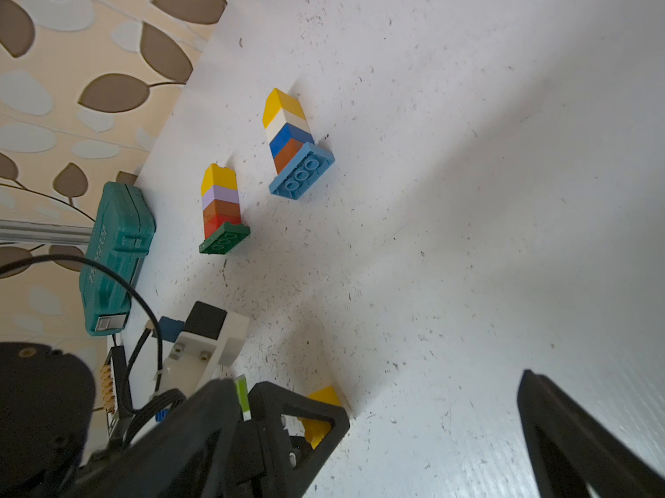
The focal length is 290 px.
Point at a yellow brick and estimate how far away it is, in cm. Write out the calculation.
Location: (279, 102)
Edges: (264, 109), (299, 102)
Size in the image = sqrt((299 - 264)**2 + (109 - 102)**2) = 36 px
True size ~ 3.7 cm
Distance from the camera = focal length * true size / size in the image = 290 * 3.7 / 36 = 29.8 cm
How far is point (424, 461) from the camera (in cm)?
20.0
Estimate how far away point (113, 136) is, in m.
0.598
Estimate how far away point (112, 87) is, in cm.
53.3
